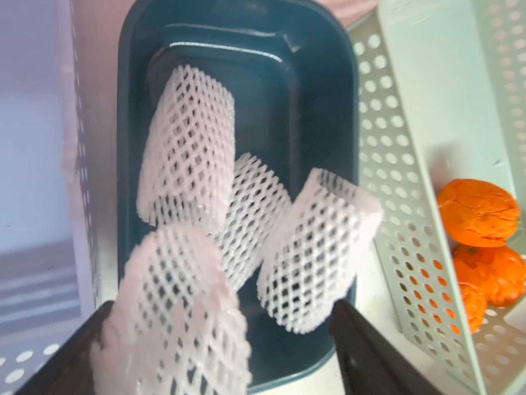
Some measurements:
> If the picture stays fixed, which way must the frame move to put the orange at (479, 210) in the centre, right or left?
right
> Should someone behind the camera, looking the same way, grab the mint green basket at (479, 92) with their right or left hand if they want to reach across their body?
left
